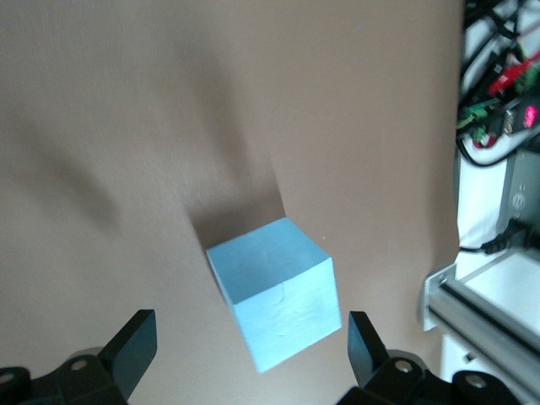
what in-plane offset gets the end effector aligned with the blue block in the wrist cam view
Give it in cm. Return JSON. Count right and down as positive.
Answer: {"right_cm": 1.1, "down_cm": -2.1}
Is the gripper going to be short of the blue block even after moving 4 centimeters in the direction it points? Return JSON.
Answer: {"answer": false}
